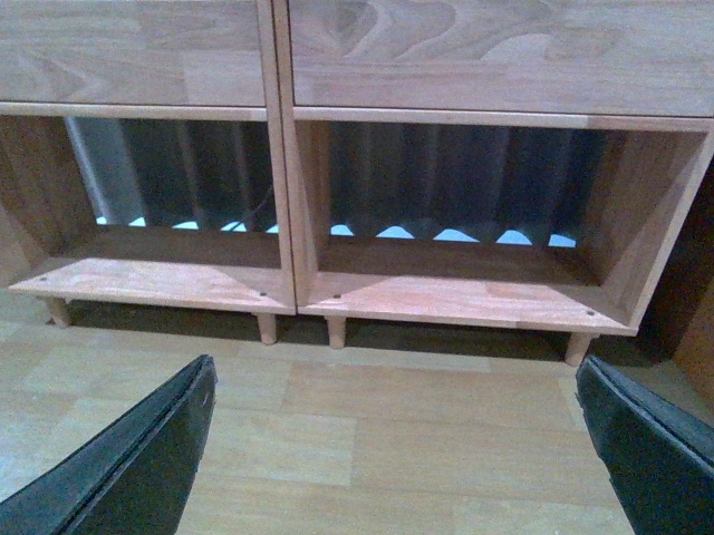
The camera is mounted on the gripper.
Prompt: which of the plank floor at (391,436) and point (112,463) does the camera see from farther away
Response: the plank floor at (391,436)

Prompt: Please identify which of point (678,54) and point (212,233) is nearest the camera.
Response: point (678,54)

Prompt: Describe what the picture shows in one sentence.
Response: Two light wooden cabinets with empty open lower shelves and short legs stand side by side on a wood-look floor in front of a dark curtain, with two dark gripper fingers in the foreground.

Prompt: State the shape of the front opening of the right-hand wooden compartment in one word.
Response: Rectangular

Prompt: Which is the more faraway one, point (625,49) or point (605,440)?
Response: point (625,49)

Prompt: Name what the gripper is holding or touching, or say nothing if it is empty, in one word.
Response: Nothing

